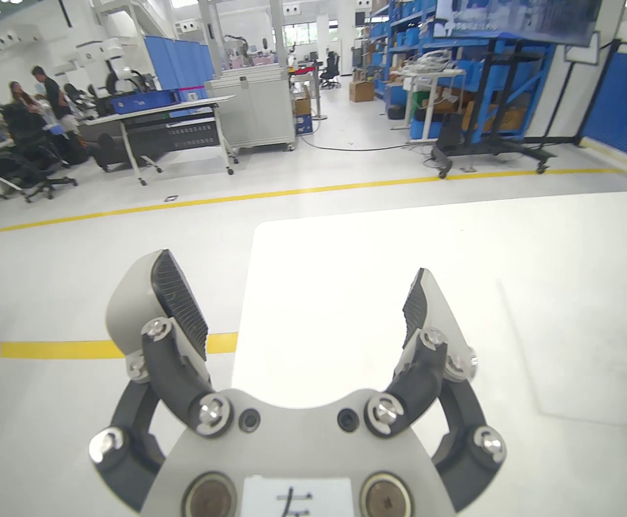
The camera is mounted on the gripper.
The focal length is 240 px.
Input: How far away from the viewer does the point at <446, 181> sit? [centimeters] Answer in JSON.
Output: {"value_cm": 214.3}
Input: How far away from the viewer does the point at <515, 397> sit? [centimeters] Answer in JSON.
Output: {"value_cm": 24.1}
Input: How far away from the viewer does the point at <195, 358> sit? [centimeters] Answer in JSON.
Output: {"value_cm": 8.2}
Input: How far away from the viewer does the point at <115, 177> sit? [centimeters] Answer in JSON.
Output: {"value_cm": 303.5}
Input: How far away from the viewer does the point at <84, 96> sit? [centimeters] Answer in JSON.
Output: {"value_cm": 300.9}
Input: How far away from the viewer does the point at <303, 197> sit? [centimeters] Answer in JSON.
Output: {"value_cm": 218.6}
